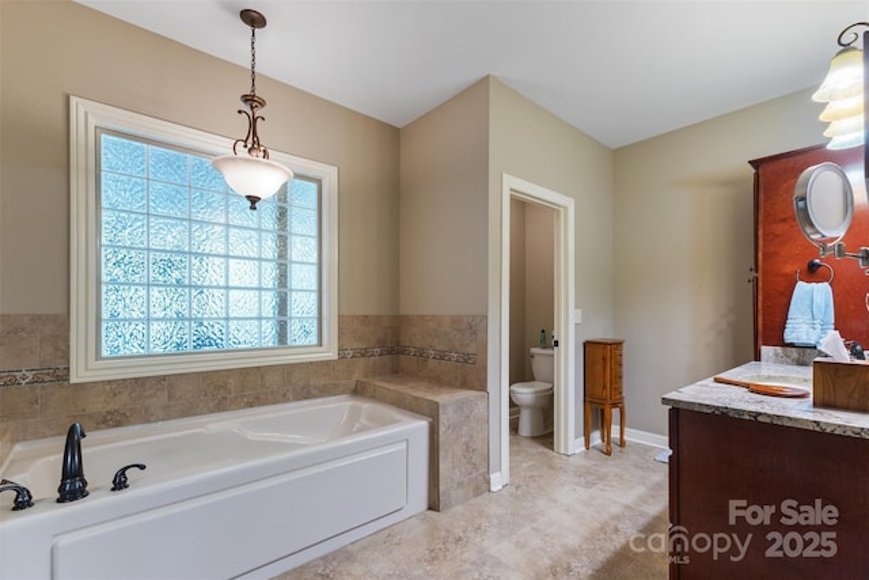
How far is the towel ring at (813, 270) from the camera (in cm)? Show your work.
Opposite edges: (796, 271), (834, 274)
Physical span ≈ 21.6 cm
Span in pixels = √((834 - 796)² + (274 - 271)²) = 38 px
Focal length ≈ 380 px
Depth = focal length × physical span / span in pixels = 380 × 21.6 / 38 = 216.0 cm
